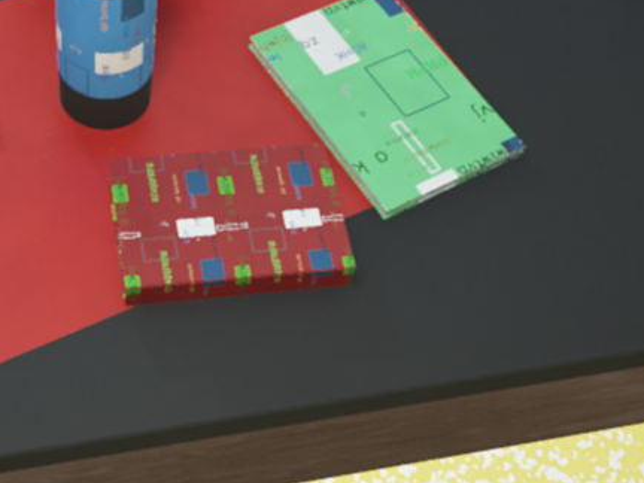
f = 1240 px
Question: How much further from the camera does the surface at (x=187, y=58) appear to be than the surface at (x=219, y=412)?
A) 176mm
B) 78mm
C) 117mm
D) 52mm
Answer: A

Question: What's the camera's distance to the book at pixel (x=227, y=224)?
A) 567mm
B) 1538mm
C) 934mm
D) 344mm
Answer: C

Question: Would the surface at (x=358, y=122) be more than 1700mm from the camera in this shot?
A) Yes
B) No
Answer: B

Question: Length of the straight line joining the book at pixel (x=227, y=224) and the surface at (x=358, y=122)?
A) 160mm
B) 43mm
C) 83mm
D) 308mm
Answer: A

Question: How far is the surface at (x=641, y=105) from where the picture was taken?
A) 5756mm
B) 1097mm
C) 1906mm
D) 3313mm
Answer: B

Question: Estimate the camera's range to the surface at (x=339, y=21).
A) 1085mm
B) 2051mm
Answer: A

